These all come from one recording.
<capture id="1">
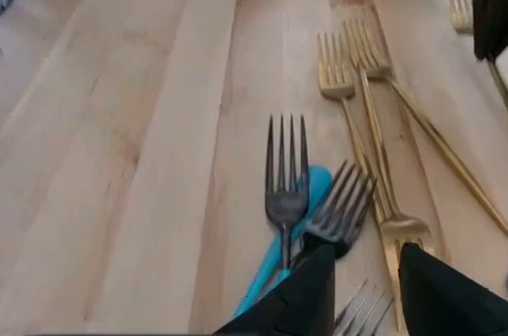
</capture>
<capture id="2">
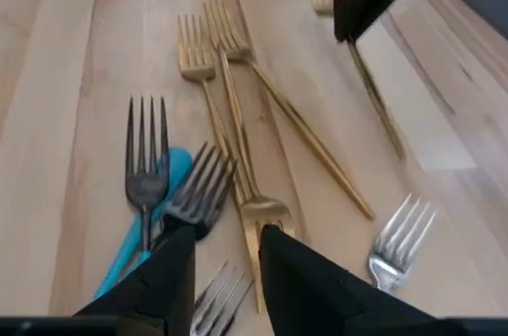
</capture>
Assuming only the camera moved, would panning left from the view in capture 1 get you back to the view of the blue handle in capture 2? No.
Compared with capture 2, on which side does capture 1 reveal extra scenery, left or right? Left.
